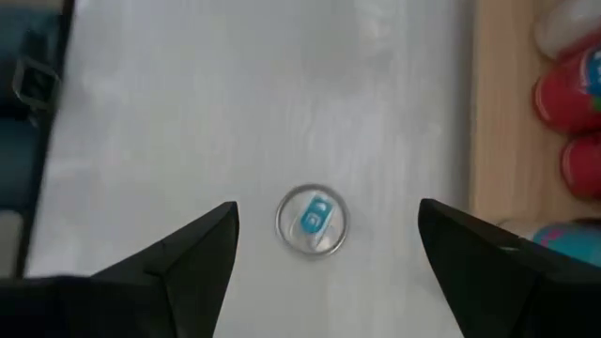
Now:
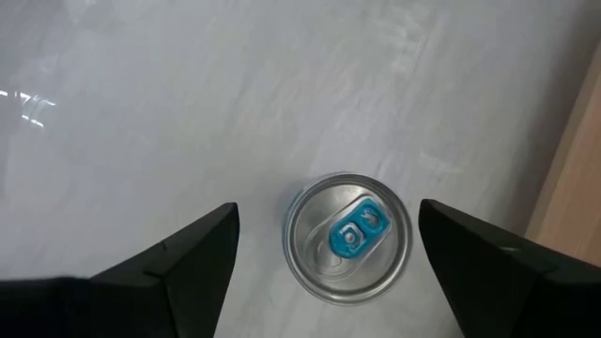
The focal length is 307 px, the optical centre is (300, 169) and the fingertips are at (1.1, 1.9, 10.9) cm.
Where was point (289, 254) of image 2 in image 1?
[281, 240]
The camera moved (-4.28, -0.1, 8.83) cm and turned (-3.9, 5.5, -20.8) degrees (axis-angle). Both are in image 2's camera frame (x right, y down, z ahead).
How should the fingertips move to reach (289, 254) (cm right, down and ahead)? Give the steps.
In image 1: (281, 240)
Lens distortion: small
Corrected for the turn = (281, 240) rotated by (3.9, -5.5, 20.8) degrees = (232, 203)
Parallax in x = 232 − 289 = -57 px
Pixels from centre = 232 − 300 = -68 px
Depth = (focal length × move right − pixels from centre × move ahead) / parallax = (307 × (-4.28) − (-68) × 8.83) / (-57) = (-1313.96 − (-600.44)) / (-57) = -713.52 / (-57) = 12.5 cm
Right of the camera = (x − centre x) × depth / focal length = (289 − 300) × 12.5 / 307 = -0.4 cm
Down from the camera = (y − centre y) × depth / focal length = (254 − 169) × 12.5 / 307 = 3.5 cm
From the fingertips = (right, down, depth) − fingertips = (-0.4, 3.5, 12.5) − (1.1, 1.9, 10.9) = (-1.5, 1.6, 1.6) cm
Between the fingers? no
